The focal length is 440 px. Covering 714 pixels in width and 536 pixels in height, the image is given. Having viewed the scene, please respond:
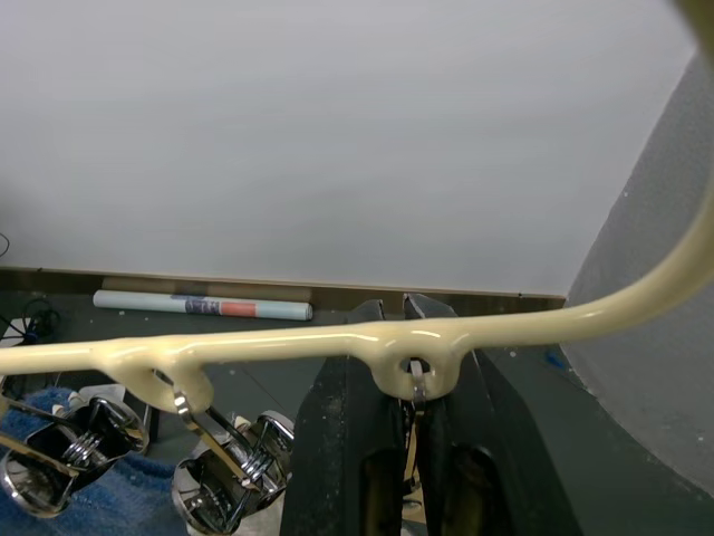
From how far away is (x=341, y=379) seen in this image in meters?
0.069

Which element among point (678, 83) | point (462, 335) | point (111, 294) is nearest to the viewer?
point (462, 335)

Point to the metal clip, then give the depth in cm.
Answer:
(415, 385), 6.6 cm

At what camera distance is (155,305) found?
1.124 m

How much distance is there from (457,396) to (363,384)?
1.5 cm

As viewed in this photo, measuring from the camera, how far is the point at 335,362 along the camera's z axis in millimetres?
72

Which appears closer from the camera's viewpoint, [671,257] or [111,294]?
[671,257]

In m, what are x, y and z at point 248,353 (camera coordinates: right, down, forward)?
(-0.017, 0.013, 0.066)

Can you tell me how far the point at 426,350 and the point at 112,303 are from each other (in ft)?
4.139

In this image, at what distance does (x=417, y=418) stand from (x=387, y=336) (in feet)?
0.049

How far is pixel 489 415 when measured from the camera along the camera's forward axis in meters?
0.062

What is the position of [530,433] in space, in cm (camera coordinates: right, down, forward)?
(2.4, 2.4, 6.1)

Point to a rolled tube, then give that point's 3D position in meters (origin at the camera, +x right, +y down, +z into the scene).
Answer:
(202, 305), at (-0.399, 0.097, 1.105)

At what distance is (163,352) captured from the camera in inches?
2.56

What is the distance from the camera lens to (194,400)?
0.071 m

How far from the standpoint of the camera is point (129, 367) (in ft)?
0.219

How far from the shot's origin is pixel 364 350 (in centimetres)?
6.5

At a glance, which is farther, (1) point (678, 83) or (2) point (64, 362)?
(1) point (678, 83)
